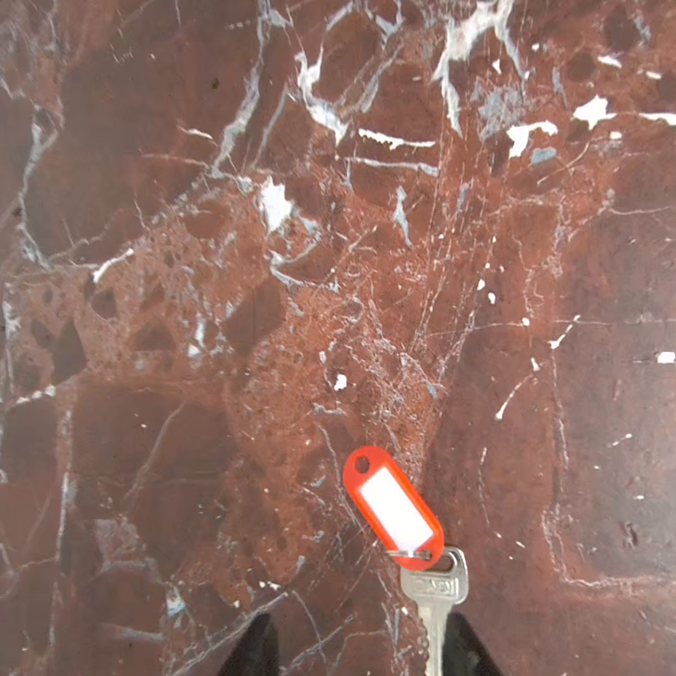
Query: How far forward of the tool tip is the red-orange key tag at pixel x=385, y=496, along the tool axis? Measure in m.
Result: 0.072 metres
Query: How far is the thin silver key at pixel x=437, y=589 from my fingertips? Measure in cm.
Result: 7.8 centimetres
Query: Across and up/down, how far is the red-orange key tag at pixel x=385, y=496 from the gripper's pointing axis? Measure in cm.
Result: Right by 1.1 centimetres / down by 2.3 centimetres
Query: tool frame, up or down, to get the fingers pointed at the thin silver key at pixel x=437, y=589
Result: Down
